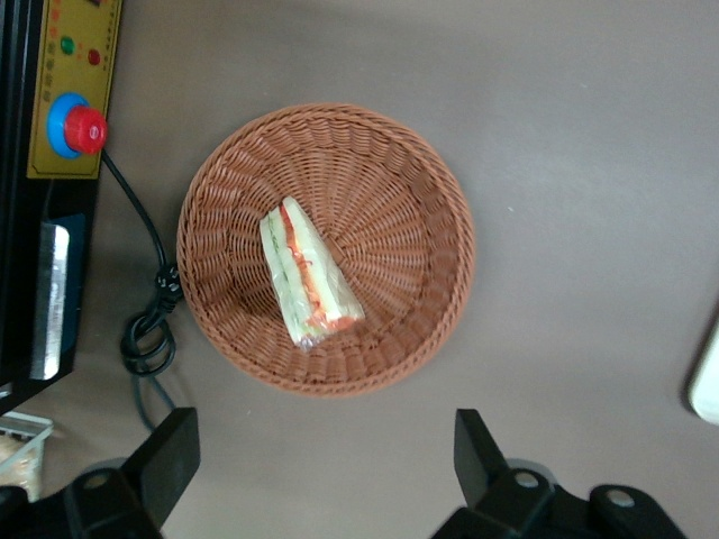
Input: In a frame centered on the sandwich with image x pointing right, is the x coordinate of the red stop button at (87, 130) negative or positive?
A) negative B) positive
Output: A
Input: Would the claim 'the sandwich sits to the left of the red stop button at (87, 130) from the camera's view' be a mistake?
A) no B) yes
Output: B
